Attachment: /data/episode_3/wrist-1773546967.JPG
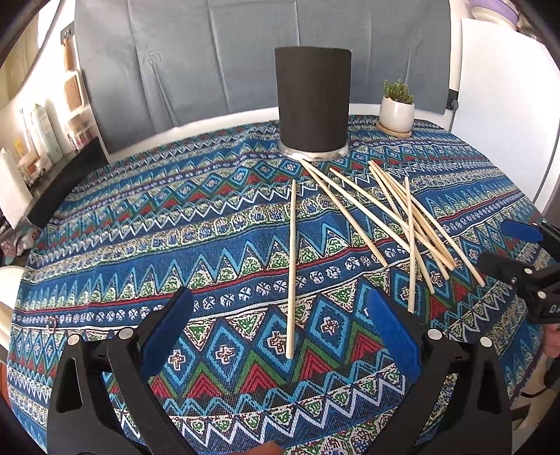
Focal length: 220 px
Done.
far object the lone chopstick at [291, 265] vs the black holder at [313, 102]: The black holder.
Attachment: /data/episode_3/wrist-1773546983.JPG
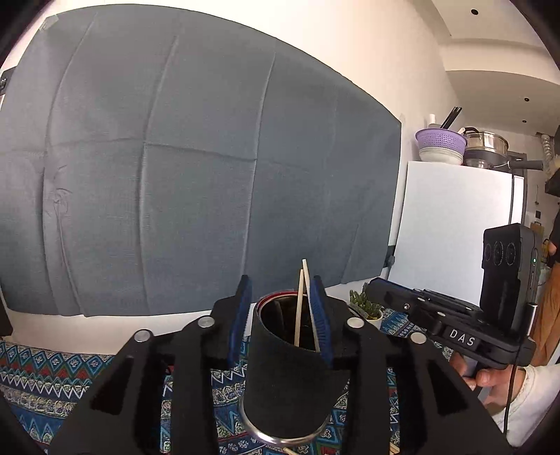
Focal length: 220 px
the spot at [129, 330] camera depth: 0.311 m.
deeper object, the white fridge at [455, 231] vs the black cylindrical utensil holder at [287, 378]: The white fridge.
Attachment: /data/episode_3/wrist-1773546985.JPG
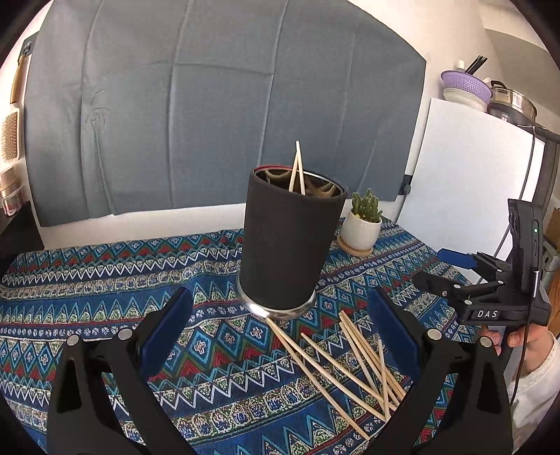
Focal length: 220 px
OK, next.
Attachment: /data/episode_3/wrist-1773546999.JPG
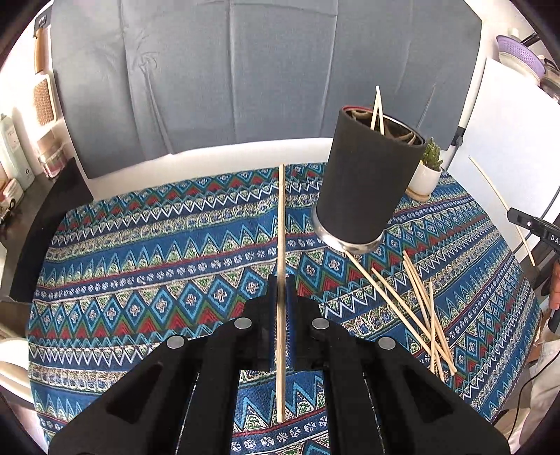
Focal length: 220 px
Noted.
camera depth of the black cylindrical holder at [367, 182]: 0.210 m.
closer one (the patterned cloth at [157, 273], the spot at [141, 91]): The patterned cloth at [157, 273].
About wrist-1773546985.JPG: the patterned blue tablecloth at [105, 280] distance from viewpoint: 0.238 m.
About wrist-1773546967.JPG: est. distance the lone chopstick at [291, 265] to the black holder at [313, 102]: 0.209 m.
